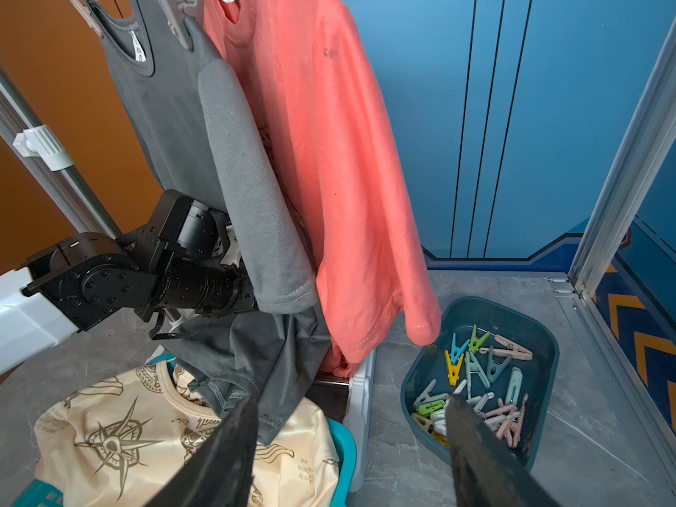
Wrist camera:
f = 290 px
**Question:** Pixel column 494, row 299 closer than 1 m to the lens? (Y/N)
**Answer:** Y.

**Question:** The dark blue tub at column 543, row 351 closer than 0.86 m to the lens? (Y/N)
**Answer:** Y.

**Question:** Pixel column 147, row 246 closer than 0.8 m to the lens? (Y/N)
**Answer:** Y.

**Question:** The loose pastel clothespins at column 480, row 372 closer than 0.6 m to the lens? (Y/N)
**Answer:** Y.

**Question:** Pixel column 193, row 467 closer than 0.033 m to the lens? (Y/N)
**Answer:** N.

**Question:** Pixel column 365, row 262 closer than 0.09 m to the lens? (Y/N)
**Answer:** N.

